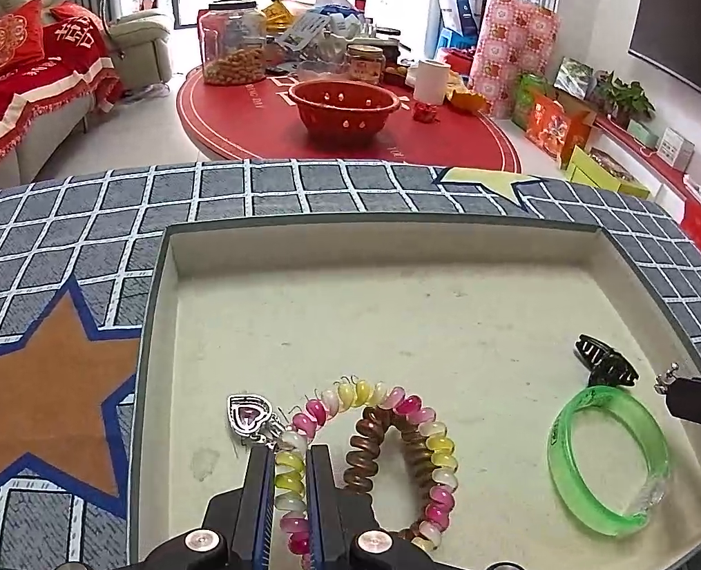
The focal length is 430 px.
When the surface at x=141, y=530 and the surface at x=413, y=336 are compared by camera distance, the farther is the surface at x=413, y=336.
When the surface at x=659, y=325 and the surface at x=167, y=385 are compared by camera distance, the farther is the surface at x=659, y=325.
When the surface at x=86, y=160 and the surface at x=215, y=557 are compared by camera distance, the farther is the surface at x=86, y=160.
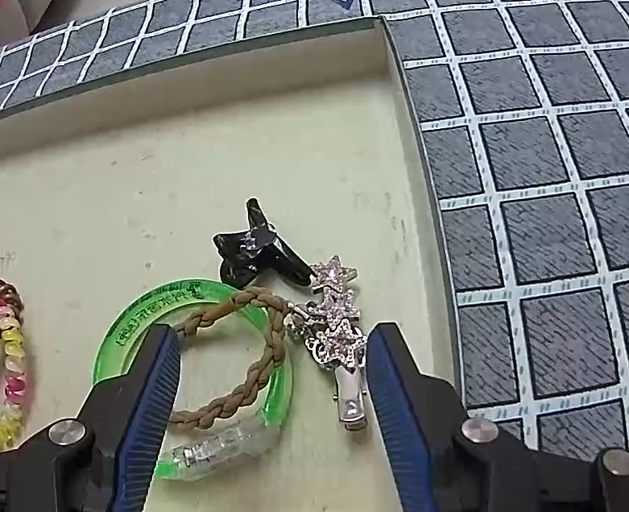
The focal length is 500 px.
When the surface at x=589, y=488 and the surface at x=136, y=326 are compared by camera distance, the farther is the surface at x=136, y=326.
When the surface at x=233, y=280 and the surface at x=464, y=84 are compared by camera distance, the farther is the surface at x=464, y=84.
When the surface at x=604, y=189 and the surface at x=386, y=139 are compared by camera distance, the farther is the surface at x=386, y=139.
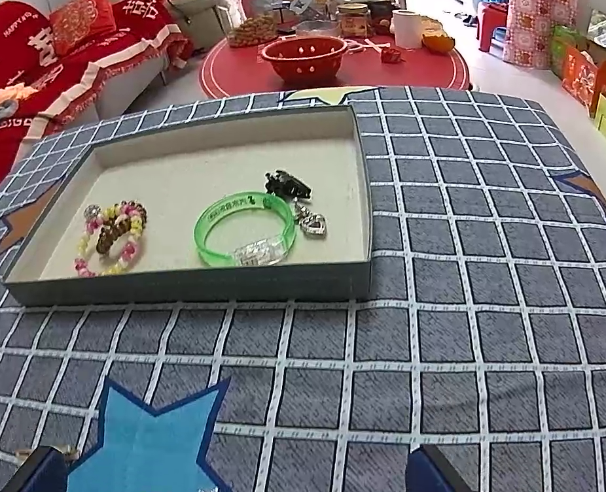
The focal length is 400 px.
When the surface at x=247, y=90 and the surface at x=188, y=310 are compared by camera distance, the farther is the surface at x=247, y=90.
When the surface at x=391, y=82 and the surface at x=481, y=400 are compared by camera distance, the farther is the surface at x=391, y=82.
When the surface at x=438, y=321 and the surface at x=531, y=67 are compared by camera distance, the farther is the surface at x=531, y=67.
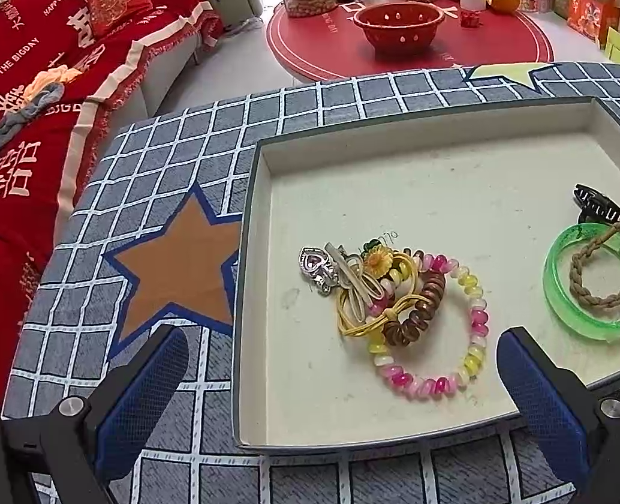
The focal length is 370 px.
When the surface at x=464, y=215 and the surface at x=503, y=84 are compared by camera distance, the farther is the surface at x=503, y=84.
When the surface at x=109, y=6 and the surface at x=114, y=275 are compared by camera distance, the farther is the surface at x=109, y=6.
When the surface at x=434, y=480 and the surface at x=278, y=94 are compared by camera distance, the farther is the surface at x=278, y=94.
